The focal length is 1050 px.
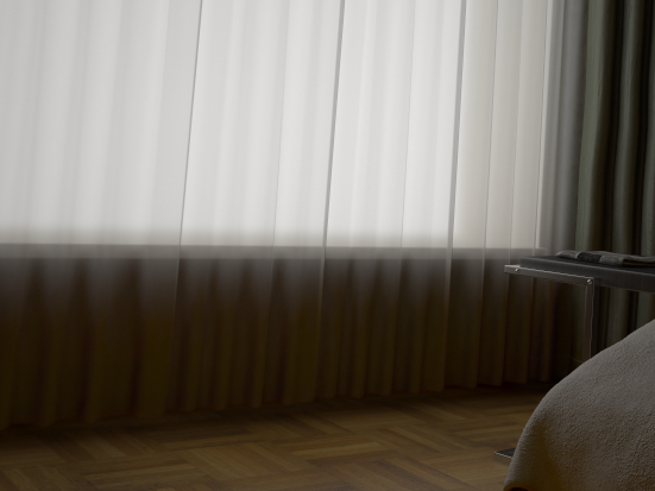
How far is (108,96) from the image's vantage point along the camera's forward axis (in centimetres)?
272

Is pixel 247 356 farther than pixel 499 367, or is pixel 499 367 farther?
pixel 499 367

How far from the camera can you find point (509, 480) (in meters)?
1.82

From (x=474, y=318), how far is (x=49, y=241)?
1.38m

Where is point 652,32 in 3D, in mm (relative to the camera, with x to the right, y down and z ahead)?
(1095, -713, 3432)

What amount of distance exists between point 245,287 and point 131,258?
1.13ft

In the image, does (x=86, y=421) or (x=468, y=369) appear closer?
(x=86, y=421)

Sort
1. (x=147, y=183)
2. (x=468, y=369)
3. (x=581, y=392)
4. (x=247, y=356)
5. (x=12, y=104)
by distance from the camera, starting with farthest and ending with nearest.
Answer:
(x=468, y=369) → (x=247, y=356) → (x=147, y=183) → (x=12, y=104) → (x=581, y=392)

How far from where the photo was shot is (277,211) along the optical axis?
3.01m

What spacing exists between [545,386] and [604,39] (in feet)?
3.98

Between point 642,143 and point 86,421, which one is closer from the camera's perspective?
point 86,421

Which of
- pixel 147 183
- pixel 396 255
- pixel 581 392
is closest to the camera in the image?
pixel 581 392

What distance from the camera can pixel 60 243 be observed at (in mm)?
2664

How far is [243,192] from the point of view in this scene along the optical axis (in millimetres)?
2919

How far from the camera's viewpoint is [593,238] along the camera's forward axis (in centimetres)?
352

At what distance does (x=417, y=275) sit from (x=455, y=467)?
761 mm

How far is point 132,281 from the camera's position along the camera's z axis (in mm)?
2826

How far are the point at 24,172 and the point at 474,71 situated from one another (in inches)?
57.9

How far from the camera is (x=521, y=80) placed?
3444mm

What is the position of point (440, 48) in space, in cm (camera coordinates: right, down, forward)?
(35, -61, 321)

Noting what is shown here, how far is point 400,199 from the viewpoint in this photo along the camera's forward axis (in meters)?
3.18

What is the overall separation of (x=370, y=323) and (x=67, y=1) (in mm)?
1284

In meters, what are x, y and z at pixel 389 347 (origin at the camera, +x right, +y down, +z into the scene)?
(0.19, 0.30, 3.22)
